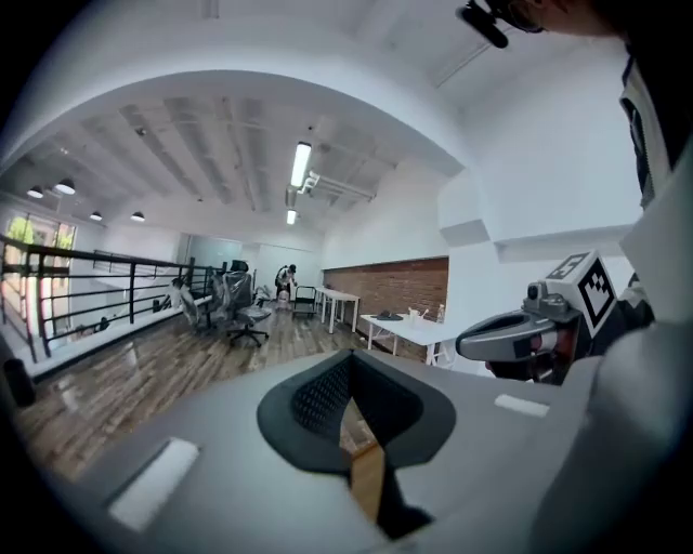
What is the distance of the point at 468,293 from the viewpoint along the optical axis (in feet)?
3.89

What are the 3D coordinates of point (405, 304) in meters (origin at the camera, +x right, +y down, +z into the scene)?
(0.781, 0.457, 2.154)

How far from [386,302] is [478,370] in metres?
1.68

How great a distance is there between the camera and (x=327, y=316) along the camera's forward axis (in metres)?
4.44

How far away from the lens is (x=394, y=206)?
2382 mm

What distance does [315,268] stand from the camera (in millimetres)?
5666

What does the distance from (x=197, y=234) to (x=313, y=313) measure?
16.074 feet

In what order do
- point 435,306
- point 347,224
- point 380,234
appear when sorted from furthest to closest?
point 347,224
point 380,234
point 435,306

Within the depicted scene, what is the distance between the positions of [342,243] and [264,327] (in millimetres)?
2724

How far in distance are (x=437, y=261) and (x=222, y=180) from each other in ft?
18.61

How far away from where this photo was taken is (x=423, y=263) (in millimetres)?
1930

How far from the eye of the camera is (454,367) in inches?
45.02

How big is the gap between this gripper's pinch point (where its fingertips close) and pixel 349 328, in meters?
3.78

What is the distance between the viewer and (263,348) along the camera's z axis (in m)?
2.04

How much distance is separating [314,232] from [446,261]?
187.97 inches

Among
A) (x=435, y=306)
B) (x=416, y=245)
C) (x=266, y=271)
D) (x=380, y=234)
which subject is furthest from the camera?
(x=266, y=271)

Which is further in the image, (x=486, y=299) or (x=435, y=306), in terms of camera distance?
(x=435, y=306)

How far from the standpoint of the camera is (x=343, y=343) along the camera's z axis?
105.96 inches

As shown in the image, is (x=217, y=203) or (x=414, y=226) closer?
(x=414, y=226)

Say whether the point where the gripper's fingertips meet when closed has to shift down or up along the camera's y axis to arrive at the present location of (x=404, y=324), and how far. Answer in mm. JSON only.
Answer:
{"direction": "down", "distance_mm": 404}

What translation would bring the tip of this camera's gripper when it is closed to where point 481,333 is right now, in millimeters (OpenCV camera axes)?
(135, 14, 32)

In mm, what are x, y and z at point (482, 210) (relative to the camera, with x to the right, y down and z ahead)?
(1019, -466, 1000)

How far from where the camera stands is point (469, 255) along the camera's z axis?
1.21 m

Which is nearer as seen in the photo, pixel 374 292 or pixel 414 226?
pixel 414 226

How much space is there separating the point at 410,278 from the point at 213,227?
244.56 inches

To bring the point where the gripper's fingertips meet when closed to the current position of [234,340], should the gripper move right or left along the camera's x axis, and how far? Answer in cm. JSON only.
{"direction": "left", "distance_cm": 171.5}

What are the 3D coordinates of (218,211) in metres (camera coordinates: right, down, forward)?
(-4.555, -2.098, 4.642)
